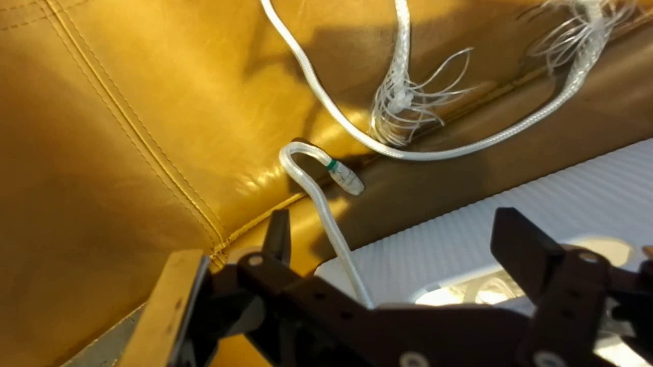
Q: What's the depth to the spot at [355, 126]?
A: 26.3cm, roughly.
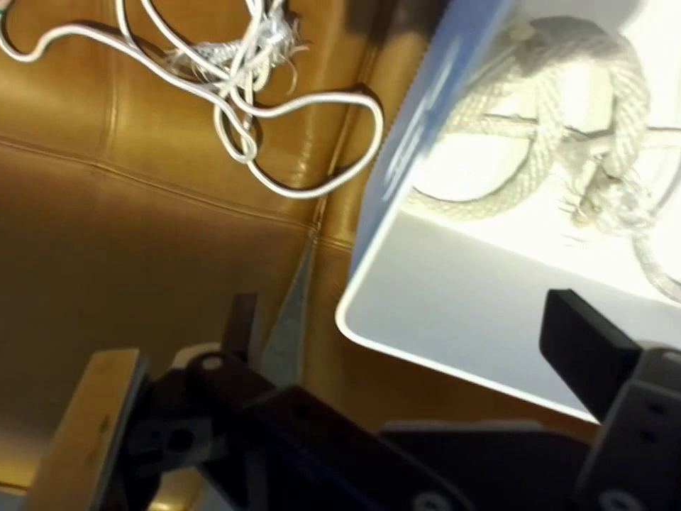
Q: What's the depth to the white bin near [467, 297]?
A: 43.8cm, roughly.
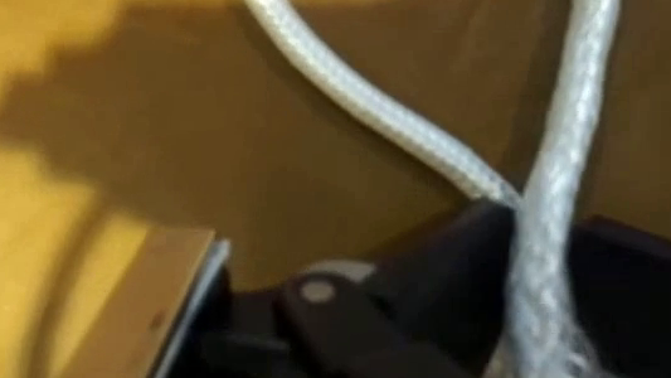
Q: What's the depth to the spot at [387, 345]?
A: 10.7cm, roughly.
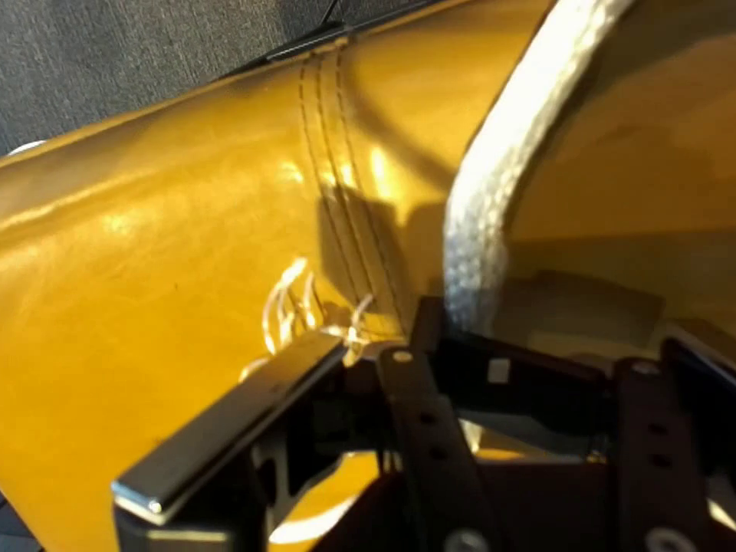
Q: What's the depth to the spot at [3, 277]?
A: 21.2cm, roughly.
